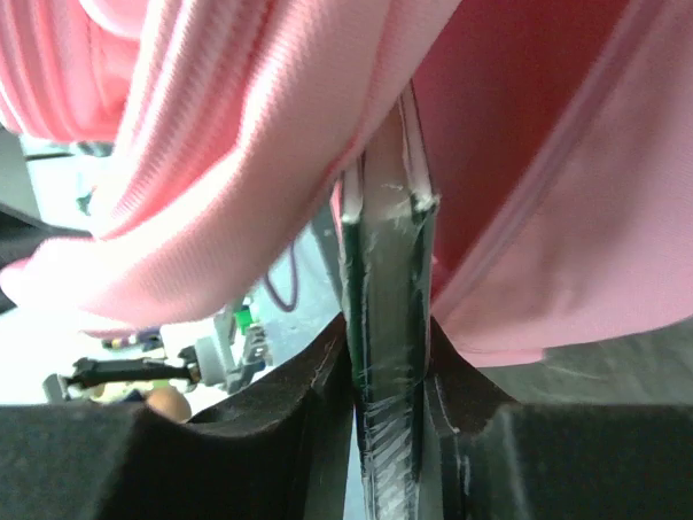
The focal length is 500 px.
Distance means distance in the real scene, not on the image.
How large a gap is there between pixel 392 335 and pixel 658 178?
105 millimetres

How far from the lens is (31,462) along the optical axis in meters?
0.034

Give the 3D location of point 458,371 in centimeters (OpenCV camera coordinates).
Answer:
(2.2, 2.2, 9.5)

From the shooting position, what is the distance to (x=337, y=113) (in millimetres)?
75

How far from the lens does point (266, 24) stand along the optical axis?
7.1 cm

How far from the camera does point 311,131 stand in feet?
0.251

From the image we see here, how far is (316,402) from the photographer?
8.3 cm

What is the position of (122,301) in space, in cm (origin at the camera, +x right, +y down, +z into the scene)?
(-4.3, 0.8, 10.3)

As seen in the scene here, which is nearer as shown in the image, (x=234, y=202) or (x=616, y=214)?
(x=234, y=202)

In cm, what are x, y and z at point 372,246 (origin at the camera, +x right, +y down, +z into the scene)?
(0.4, -0.2, 7.6)

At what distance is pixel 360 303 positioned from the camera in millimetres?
83

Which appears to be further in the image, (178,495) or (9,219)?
(9,219)

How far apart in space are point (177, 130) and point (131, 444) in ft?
0.188

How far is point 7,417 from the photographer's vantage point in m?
0.036

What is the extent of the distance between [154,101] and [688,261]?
0.153 metres

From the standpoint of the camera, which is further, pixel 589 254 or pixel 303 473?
pixel 589 254

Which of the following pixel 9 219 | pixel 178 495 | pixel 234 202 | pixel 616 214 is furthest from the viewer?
pixel 9 219

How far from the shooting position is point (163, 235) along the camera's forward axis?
0.295 feet

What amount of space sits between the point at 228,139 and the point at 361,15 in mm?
29

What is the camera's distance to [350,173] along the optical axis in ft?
0.266

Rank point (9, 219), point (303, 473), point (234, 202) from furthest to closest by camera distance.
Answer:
1. point (9, 219)
2. point (234, 202)
3. point (303, 473)
